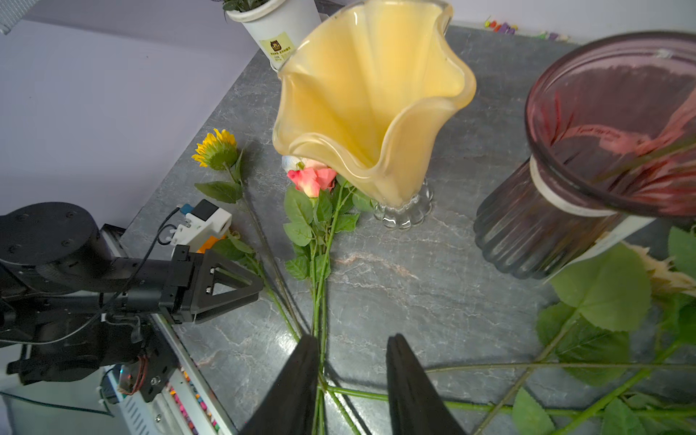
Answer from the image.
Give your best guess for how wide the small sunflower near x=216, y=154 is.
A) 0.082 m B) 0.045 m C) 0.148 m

A

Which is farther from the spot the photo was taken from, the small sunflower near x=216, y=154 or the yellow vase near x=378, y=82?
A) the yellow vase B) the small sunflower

B

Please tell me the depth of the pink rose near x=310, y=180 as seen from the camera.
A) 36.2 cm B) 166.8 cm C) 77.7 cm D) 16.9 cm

A

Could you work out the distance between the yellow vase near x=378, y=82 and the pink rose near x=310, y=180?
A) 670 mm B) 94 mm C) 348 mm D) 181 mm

D

